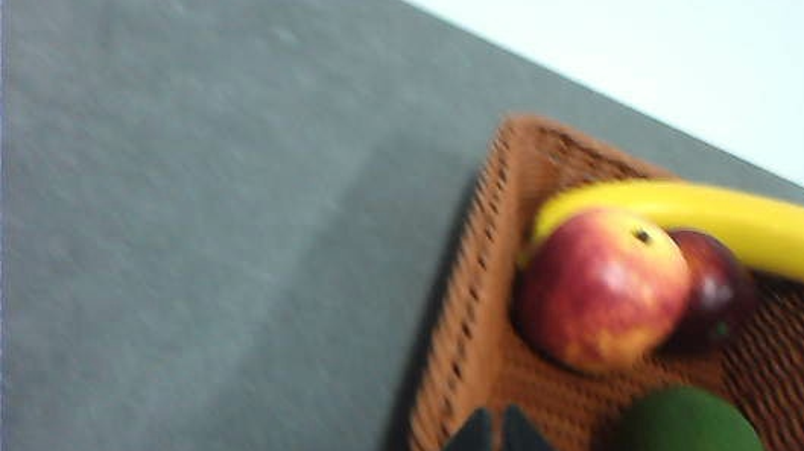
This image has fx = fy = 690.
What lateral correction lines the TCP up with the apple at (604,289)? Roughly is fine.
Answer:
4 centimeters to the right.
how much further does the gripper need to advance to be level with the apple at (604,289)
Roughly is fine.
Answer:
Roughly 16 centimeters.
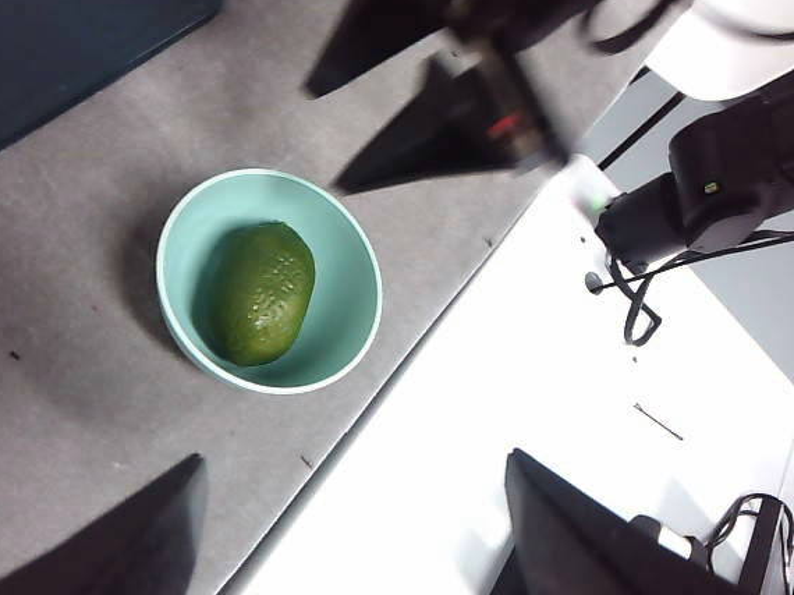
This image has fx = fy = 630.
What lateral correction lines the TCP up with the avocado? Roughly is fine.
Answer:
5 centimeters to the left.
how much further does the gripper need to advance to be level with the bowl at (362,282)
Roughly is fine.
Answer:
Roughly 23 centimeters.
